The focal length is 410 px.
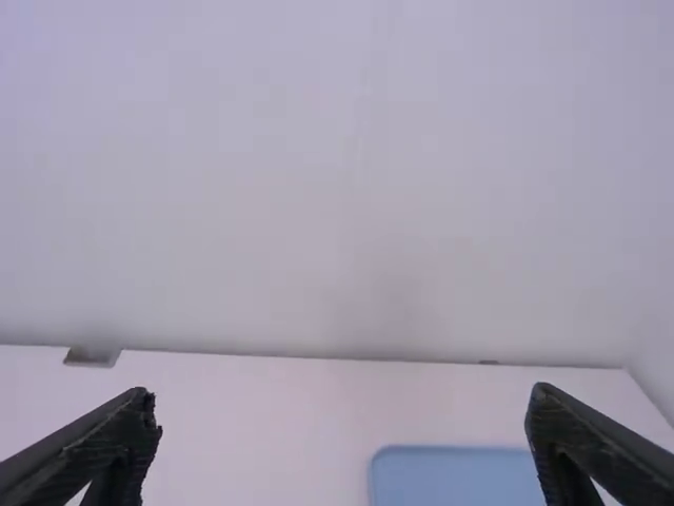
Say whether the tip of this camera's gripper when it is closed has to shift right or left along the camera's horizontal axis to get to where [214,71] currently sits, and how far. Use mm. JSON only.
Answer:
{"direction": "left", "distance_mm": 125}

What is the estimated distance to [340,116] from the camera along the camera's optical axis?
0.443 metres

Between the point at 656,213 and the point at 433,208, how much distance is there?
0.297 metres

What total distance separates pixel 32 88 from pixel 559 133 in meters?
0.564

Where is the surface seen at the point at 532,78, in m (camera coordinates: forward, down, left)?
(0.433, -0.190, -0.205)

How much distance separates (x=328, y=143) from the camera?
1.504 ft

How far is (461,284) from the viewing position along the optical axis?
57.3 centimetres

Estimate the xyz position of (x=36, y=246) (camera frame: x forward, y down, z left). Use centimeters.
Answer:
(50.4, -1.5, 37.3)

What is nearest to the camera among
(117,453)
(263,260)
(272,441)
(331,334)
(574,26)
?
(117,453)

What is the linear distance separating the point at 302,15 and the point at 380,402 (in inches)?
18.23

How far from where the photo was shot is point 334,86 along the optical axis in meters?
0.427

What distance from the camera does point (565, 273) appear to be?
573mm

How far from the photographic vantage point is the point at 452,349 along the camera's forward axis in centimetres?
63.8

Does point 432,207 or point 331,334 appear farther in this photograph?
point 331,334

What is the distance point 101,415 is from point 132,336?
1.887 feet

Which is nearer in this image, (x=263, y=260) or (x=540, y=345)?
(x=263, y=260)

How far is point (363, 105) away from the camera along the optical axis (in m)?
0.439

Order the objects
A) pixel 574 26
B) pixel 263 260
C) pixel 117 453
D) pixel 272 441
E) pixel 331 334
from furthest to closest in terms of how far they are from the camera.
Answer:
pixel 331 334
pixel 263 260
pixel 272 441
pixel 574 26
pixel 117 453

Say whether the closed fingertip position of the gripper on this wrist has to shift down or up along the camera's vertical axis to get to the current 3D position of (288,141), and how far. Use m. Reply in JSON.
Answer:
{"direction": "up", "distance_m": 0.162}

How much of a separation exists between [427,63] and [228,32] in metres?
0.200

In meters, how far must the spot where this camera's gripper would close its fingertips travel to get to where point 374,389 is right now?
0.499

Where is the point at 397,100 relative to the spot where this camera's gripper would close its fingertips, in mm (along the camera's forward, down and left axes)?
(343, -202, -62)

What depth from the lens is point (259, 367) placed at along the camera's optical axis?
0.576 m

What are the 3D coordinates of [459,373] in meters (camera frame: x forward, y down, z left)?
(0.612, 0.172, -0.180)

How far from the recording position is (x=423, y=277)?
564 millimetres

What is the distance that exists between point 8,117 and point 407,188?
433 millimetres
